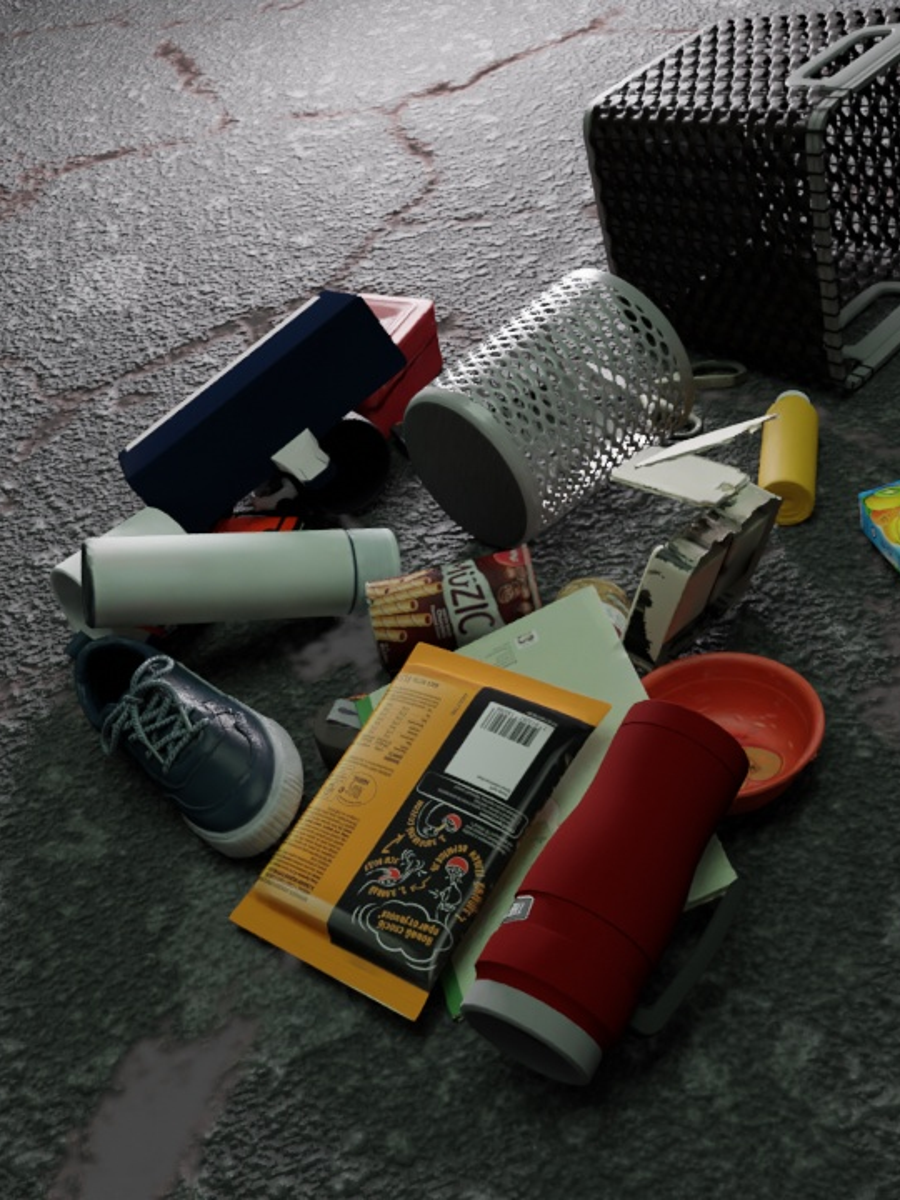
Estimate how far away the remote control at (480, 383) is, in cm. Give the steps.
Edges: (411, 396), (554, 420)
Physical size across the line of sight ≈ 12.9 cm
Size in the image = √((554 - 411)² + (420 - 396)²) = 145 px
Focal length ≈ 1530 px
Distance from the camera = focal length × physical size / size in the image = 1530 × 12.9 / 145 = 136.1 cm
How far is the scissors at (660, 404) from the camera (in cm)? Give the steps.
Edges: (555, 376), (737, 384)
Physical size across the line of sight ≈ 15.8 cm
Size in the image = √((737 - 555)² + (384 - 376)²) = 182 px
Distance from the camera = focal length × physical size / size in the image = 1530 × 15.8 / 182 = 132.8 cm
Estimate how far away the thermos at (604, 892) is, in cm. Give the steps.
Edges: (710, 719), (514, 1060)
Physical size across the line of sight ≈ 21.2 cm
Size in the image = √((710 - 514)² + (1060 - 719)²) = 393 px
Distance from the camera = focal length × physical size / size in the image = 1530 × 21.2 / 393 = 82.5 cm
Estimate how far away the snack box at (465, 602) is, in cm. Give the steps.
Edges: (372, 630), (537, 586)
Physical size across the line of sight ≈ 12.4 cm
Size in the image = √((537 - 372)² + (630 - 586)²) = 171 px
Distance from the camera = focal length × physical size / size in the image = 1530 × 12.4 / 171 = 110.9 cm
